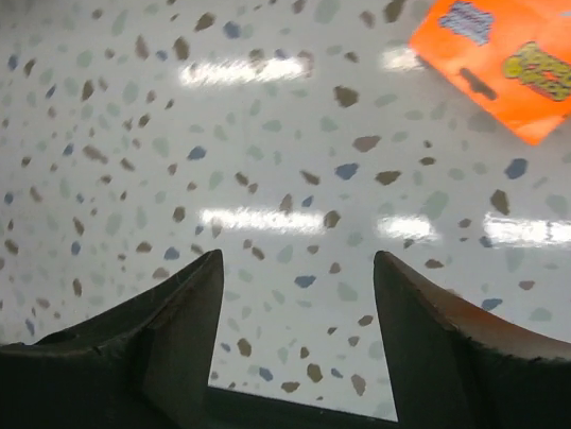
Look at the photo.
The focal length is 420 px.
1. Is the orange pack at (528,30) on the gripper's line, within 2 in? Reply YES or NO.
NO
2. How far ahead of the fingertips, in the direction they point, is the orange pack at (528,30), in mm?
147
